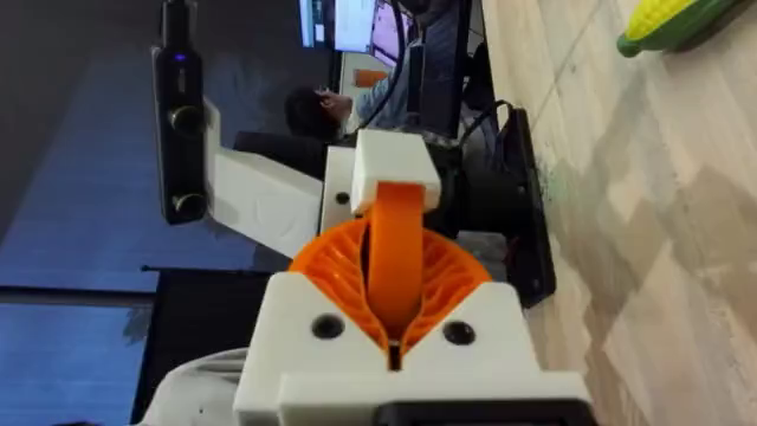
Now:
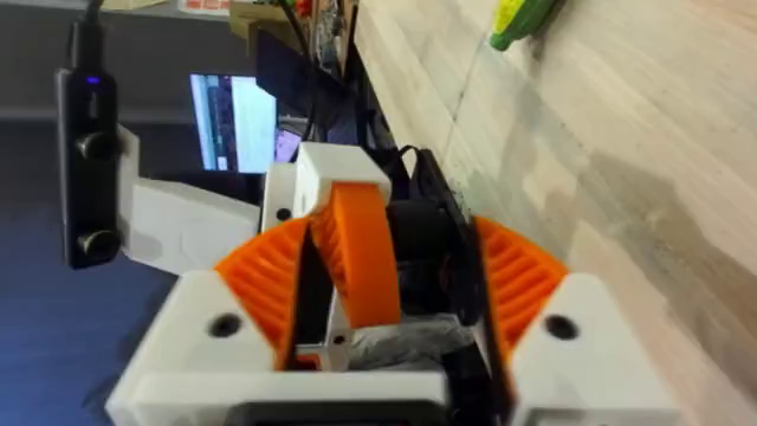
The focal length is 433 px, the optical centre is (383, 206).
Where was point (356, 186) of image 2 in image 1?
moved
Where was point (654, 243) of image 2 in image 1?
[725, 352]
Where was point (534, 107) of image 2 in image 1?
[648, 130]
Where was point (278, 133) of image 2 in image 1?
[378, 4]
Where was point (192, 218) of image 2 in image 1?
[266, 208]
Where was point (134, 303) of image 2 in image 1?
hidden
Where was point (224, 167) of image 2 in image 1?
[320, 38]
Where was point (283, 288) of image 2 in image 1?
on the gripper
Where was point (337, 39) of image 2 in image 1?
out of view
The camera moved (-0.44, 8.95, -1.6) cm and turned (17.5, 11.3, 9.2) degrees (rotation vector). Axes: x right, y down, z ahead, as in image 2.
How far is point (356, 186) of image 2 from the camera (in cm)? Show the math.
In image 1: it moved, so can't triangulate
Estimated depth: about 16.7 cm
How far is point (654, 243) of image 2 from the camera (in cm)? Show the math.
In image 1: (725, 352)
Lens distortion: small
Corrected for the turn = (725, 352) rotated by (-17.5, -11.3, -9.2) degrees = (666, 433)
Parallax in y = 433 - 243 = 190 px
Pixels from centre = 433 - 206 = 227 px
Depth = (focal length * move down - pixels from centre * move ahead) / parallax = (433 * 8.95 - 227 * (-1.6)) / 190 = (3875.35 - (-363.2)) / 190 = 4238.55 / 190 = 22.3 cm
